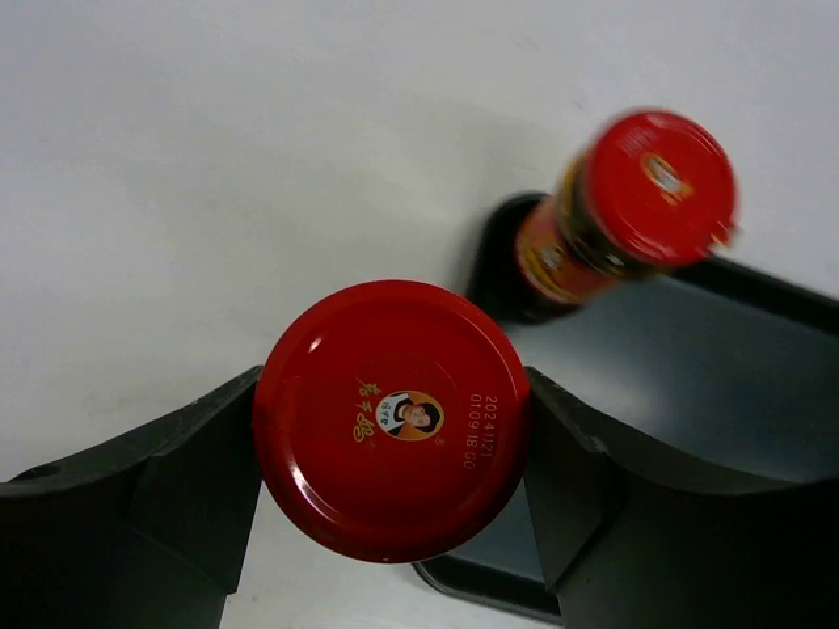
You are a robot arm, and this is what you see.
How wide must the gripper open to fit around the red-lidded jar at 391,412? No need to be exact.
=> Roughly 6 cm.
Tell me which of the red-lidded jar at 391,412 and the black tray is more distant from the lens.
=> The black tray.
